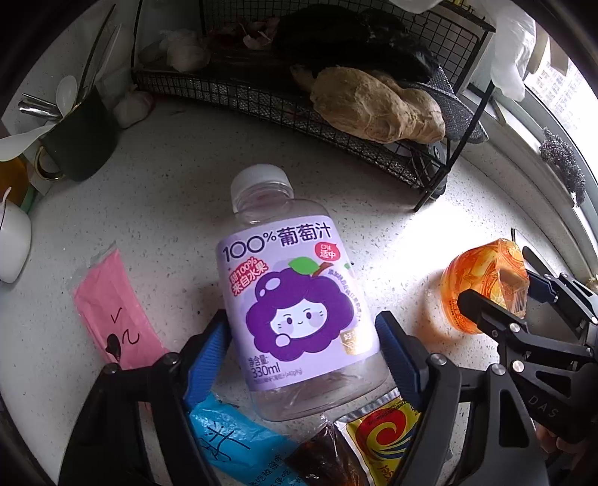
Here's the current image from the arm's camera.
Let me know the depth of the spot at (332,416). Answer in m. Just the number.
0.109
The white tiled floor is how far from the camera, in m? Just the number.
white tiled floor not visible
Find a yellow packet. Give the pixel, then the depth in m.
(381,437), 0.102 metres
Give me the depth of the pink sachet. Answer in m. Just the number.
0.085
